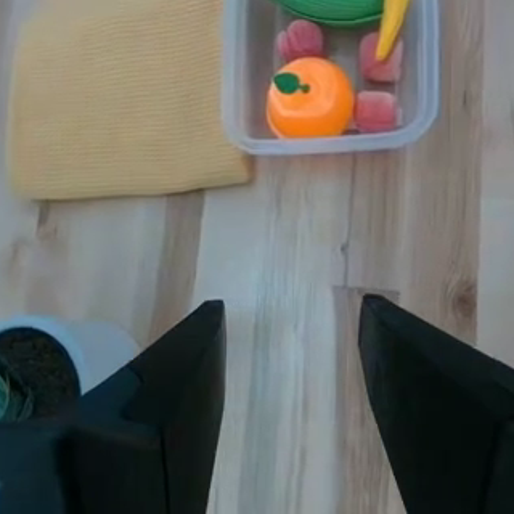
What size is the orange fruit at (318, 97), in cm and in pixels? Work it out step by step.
Physical size ≈ 5.2 cm
Edge pixels: (267, 97), (355, 97)
Apparent size = 355 - 267 = 88 px
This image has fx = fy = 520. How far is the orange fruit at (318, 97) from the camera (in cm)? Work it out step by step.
Depth = focal length * physical size / apparent size = 520 * 5.2 / 88 = 30.7 cm
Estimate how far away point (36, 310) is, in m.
0.378
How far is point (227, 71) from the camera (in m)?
0.313
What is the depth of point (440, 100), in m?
0.329
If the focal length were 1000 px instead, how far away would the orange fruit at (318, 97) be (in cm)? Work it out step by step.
Depth = focal length * physical size / apparent size = 1000 * 5.2 / 88 = 59.1 cm
